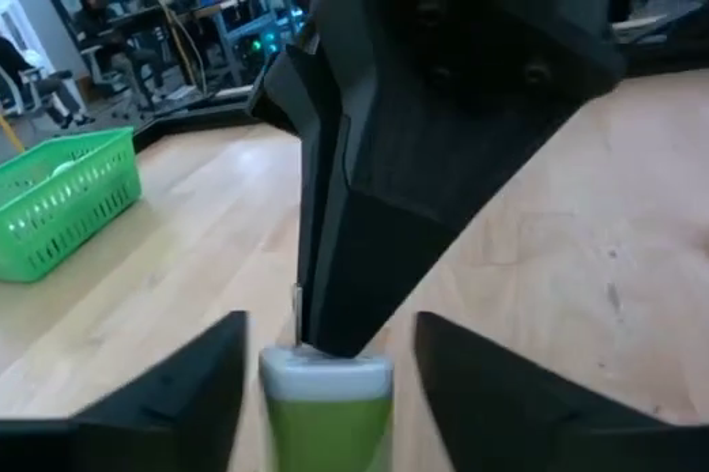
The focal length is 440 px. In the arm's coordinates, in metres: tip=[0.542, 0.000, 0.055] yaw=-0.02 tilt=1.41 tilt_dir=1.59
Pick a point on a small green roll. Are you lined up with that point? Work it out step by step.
Small green roll: at (327, 422)
Where the gripper would land if it went straight down: (330, 326)
Error right in the picture ≈ -0.004 m
Error up in the picture ≈ -0.024 m
Picture right, in the arm's axes = (cos(yaw), sin(yaw)) = (cos(-0.02), sin(-0.02)) = (1.000, -0.020)
Picture up, in the arm's axes = (-sin(yaw), cos(yaw)) = (0.020, 1.000)
Move = error right · picture right + error up · picture up = -0.004 · (1.000, -0.020) + (-0.024) · (0.020, 1.000) = (-0.004, -0.024) m
Goal = tip + move = (0.542, 0.000) + (-0.004, -0.024) = (0.538, -0.024) m
Distance to move = √((-0.004)² + (-0.024)²) = 0.024 m
Lined up (within 0.02 m)? 0.024 ≥ 0.02, so no
